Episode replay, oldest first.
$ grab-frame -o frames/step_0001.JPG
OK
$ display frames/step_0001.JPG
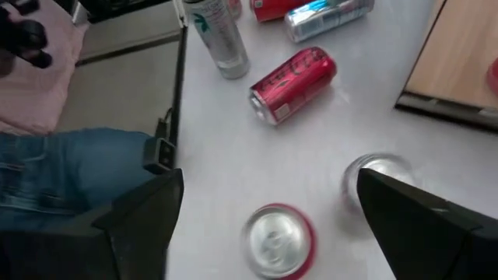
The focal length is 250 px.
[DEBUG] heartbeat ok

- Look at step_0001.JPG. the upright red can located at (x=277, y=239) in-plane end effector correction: right 1.3 centimetres, down 9.5 centimetres
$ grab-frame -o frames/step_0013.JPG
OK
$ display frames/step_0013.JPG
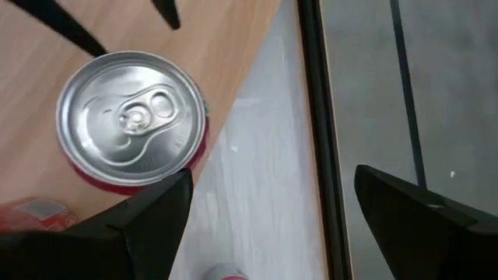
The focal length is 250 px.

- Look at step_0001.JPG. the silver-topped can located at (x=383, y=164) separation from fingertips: 14.8 centimetres
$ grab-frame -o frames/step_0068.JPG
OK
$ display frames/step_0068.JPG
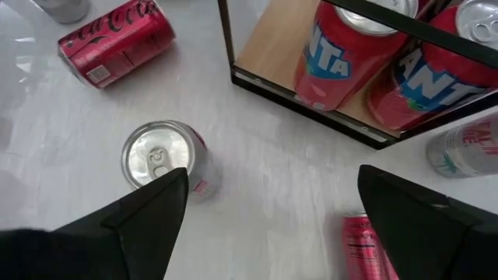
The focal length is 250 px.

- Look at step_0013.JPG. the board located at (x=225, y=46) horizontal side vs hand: left
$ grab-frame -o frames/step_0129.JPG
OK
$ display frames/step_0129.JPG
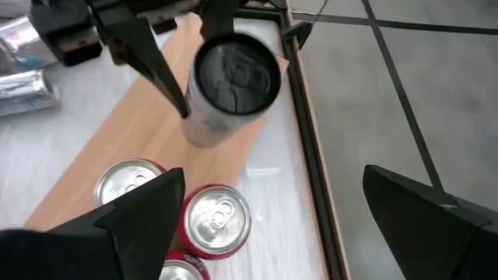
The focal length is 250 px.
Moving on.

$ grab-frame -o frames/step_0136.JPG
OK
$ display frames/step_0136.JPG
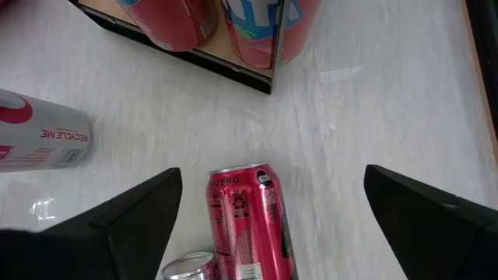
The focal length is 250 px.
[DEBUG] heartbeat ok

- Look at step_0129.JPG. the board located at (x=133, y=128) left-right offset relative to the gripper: left 16.7 centimetres
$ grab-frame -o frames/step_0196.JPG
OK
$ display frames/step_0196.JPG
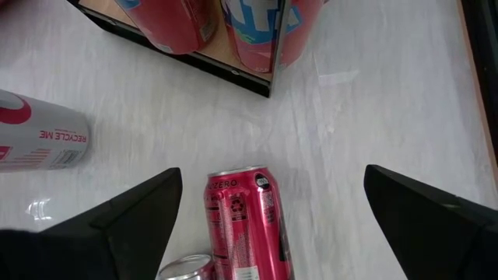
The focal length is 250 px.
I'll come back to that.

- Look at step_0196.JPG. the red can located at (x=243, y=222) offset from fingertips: left 1.5 centimetres, down 6.5 centimetres, forward 5.6 centimetres
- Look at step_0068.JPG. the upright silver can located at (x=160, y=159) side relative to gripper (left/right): left
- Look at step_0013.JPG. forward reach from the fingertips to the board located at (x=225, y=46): 16.6 centimetres
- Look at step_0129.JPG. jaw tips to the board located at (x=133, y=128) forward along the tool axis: 22.8 centimetres
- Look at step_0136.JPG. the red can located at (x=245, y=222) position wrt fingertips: left 1.3 centimetres, down 6.4 centimetres, forward 5.5 centimetres
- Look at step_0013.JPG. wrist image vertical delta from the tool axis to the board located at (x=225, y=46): up 5.4 centimetres
